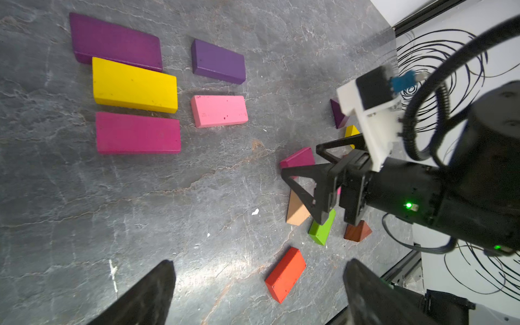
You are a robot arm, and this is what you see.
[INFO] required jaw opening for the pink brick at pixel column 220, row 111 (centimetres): 3.1
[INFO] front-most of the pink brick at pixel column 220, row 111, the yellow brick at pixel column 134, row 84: yellow brick
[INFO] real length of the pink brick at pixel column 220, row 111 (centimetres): 6.2
